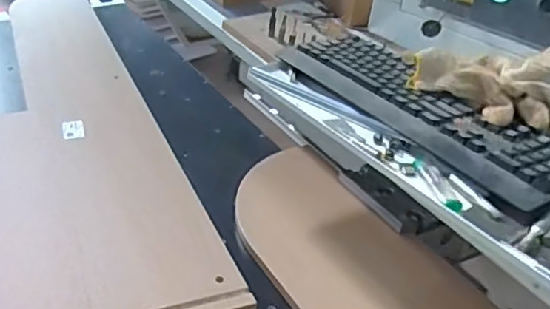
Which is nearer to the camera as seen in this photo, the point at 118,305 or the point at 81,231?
the point at 118,305

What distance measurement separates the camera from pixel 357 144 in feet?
2.379

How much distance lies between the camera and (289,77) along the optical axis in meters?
0.877

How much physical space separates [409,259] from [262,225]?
0.209 m

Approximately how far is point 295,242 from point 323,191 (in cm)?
11.6

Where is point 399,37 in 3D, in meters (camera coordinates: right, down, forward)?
(0.191, -0.190, 0.956)

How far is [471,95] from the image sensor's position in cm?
79.4

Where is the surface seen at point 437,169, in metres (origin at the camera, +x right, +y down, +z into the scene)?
(0.179, 0.017, 0.697)

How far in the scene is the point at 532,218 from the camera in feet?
2.075

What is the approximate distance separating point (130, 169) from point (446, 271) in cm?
51.4

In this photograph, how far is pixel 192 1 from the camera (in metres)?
1.356

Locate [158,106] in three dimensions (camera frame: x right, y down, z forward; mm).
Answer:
(-243, -100, 1127)

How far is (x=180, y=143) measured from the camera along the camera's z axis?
1.043 m

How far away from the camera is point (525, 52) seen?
79.6 cm

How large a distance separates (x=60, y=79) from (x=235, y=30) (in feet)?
1.322

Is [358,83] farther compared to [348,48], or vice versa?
[348,48]

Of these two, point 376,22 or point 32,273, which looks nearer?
point 32,273

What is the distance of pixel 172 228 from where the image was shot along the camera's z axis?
0.846 m

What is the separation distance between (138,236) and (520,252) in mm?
491

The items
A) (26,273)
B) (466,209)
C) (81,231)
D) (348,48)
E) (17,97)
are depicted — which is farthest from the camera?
(17,97)

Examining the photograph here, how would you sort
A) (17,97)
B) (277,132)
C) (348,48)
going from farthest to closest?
(277,132)
(17,97)
(348,48)

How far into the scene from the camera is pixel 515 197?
2.138 feet

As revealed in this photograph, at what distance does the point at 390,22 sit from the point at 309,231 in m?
0.366
